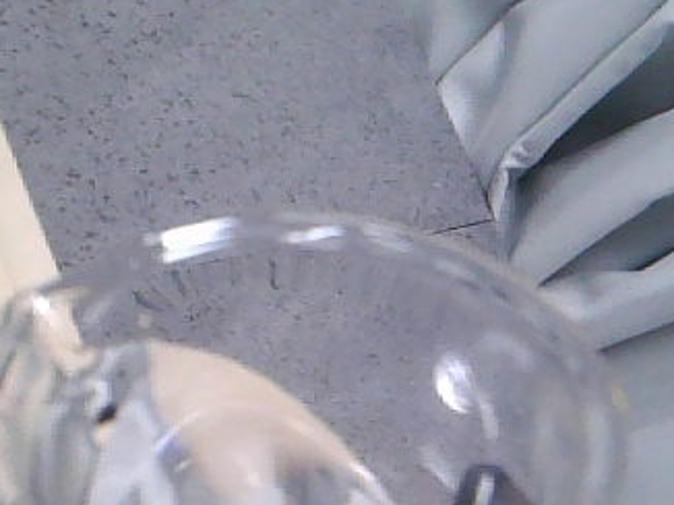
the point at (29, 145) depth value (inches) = 12.3
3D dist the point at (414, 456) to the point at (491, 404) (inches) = 0.8
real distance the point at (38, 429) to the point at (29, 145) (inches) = 8.7
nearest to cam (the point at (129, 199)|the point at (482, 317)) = point at (482, 317)
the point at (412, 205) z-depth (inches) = 19.3
